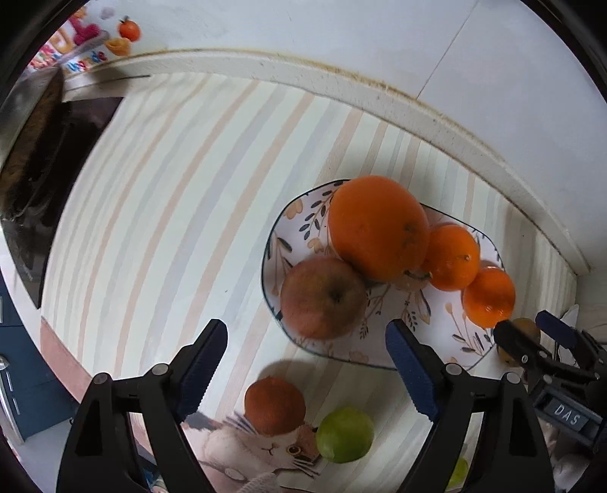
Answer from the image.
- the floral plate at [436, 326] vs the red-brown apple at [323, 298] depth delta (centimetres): 6.2
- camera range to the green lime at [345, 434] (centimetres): 15.3
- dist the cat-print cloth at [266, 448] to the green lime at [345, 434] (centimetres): 10.2
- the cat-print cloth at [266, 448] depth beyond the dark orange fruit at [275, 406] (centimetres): 3.5
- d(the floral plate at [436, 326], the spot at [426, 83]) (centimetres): 26.0
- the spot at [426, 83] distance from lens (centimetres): 17.1
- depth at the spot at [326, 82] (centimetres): 21.7
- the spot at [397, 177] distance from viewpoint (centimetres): 23.2
